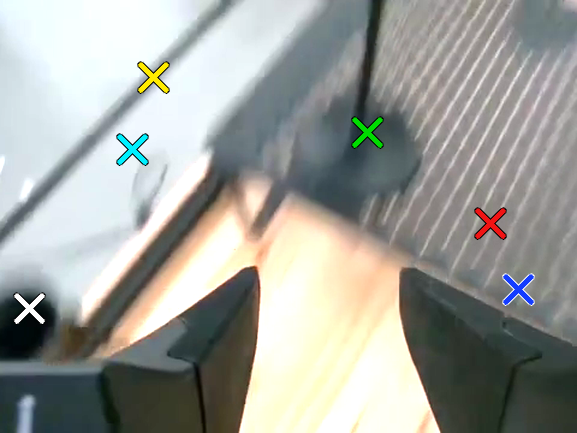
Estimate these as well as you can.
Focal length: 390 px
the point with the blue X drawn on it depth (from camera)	6.8 in.
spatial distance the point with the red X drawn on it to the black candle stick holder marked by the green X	3.0 in.
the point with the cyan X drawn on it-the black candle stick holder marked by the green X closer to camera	The black candle stick holder marked by the green X.
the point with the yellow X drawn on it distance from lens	61.1 in.
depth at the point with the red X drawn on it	7.4 in.
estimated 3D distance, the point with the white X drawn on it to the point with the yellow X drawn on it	56.1 in.
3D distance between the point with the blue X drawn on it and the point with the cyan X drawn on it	56.9 in.
